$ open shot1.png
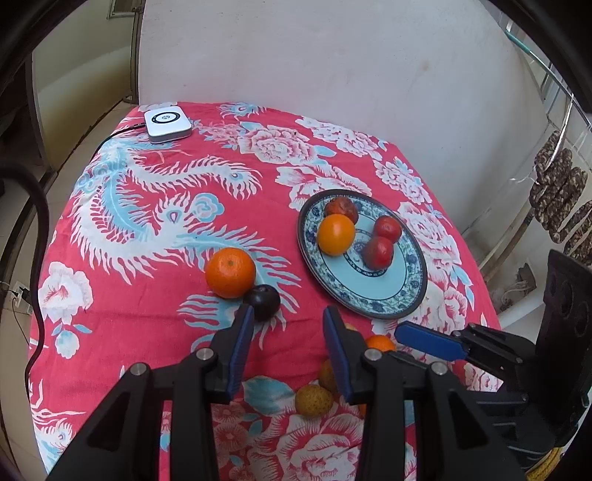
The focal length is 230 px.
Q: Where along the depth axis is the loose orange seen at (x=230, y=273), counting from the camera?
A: approximately 13.9 cm
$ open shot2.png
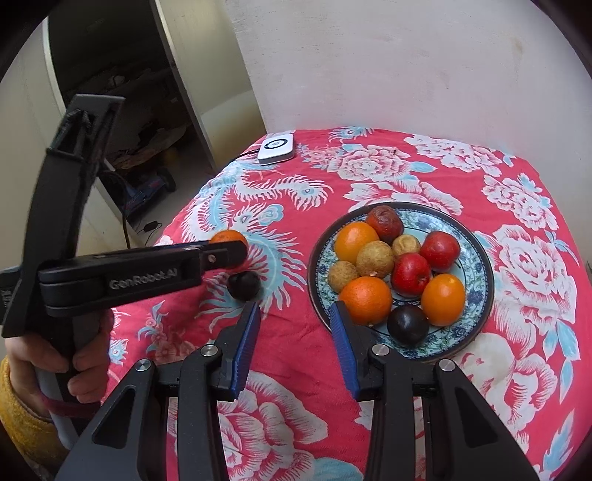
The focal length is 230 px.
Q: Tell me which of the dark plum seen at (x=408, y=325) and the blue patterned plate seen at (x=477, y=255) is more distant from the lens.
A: the blue patterned plate
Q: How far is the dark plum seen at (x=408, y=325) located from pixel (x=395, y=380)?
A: approximately 6.2 cm
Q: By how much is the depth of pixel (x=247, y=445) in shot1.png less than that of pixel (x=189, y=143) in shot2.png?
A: 234.9 cm
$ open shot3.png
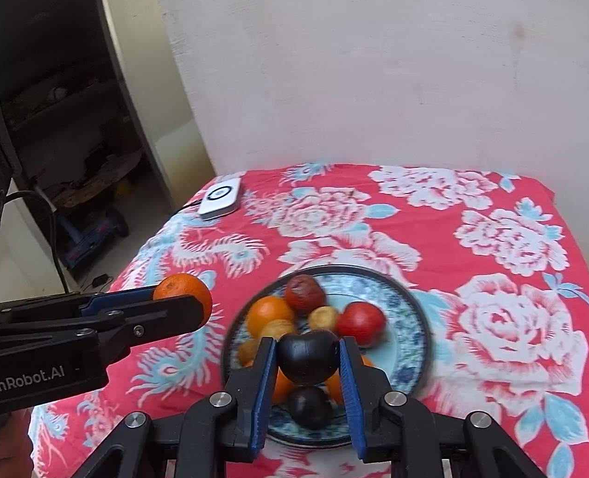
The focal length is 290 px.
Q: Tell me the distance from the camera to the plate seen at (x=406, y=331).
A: approximately 17.9 cm
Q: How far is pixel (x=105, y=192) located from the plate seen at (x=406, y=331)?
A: approximately 292.6 cm
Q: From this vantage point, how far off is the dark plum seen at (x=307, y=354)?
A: approximately 10.9 cm
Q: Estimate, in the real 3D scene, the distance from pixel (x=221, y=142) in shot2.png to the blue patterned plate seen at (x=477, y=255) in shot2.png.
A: approximately 158.0 cm
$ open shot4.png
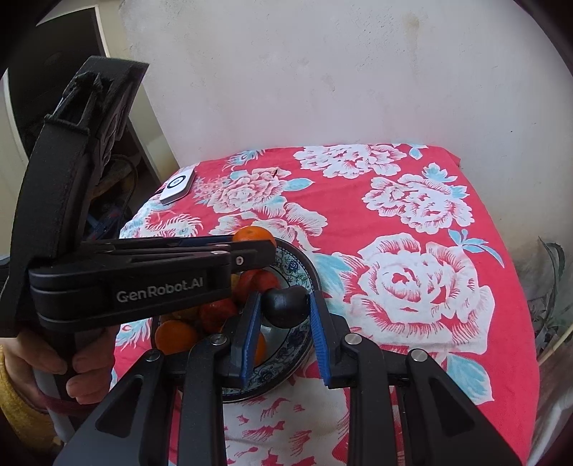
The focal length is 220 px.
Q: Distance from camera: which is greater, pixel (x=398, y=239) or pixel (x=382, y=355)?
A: pixel (x=398, y=239)
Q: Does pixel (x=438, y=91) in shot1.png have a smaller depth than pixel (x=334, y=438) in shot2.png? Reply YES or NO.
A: NO
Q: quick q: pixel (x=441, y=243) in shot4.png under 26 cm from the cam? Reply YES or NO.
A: YES
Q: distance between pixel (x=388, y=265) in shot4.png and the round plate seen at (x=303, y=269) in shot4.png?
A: approximately 7.1 cm
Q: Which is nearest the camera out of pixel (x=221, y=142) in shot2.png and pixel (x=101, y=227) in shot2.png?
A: pixel (x=101, y=227) in shot2.png
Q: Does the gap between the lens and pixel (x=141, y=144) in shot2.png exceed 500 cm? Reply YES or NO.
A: NO
